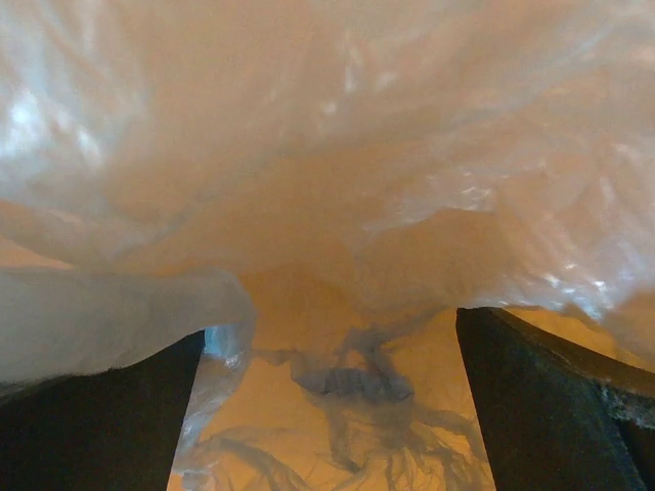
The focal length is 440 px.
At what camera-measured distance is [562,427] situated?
0.263 feet

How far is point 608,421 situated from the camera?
66 millimetres

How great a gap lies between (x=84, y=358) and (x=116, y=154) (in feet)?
0.336

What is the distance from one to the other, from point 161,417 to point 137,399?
0.052 ft

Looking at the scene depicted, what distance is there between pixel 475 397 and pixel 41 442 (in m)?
0.109

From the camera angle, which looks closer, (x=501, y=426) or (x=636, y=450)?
(x=636, y=450)

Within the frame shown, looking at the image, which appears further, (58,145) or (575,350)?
(58,145)

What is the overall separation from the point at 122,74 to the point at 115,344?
4.33 inches

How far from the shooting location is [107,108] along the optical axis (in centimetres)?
16.7

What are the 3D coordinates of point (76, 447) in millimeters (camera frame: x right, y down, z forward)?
(-44, 35, 76)

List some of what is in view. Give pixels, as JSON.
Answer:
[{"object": "bag film", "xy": [323, 153]}]

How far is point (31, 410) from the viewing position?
6.5 cm

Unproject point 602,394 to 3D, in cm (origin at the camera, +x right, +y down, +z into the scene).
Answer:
(4.4, 2.4, 6.9)

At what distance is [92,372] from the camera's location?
83mm

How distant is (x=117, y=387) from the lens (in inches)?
3.54

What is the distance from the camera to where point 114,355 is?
9.4 centimetres

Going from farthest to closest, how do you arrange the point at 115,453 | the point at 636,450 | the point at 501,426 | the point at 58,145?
the point at 58,145 > the point at 501,426 > the point at 115,453 > the point at 636,450

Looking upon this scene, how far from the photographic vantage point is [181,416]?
12.7 centimetres
